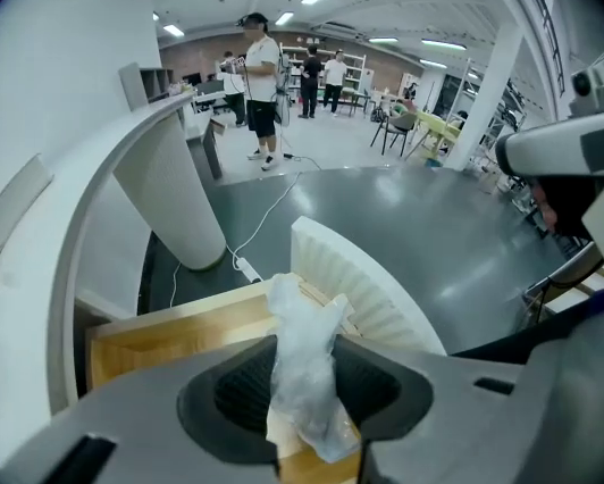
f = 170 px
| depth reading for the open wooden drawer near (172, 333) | 16cm. |
